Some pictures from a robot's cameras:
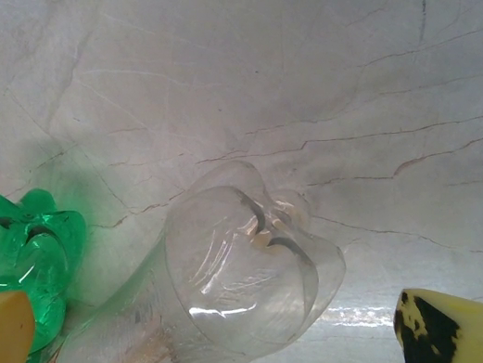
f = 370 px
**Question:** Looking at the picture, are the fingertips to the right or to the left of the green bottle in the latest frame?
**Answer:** right

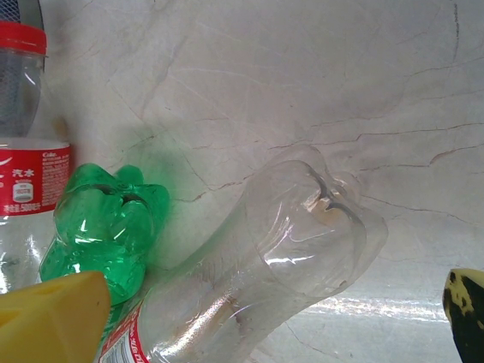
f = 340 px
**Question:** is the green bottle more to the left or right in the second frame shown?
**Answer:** left

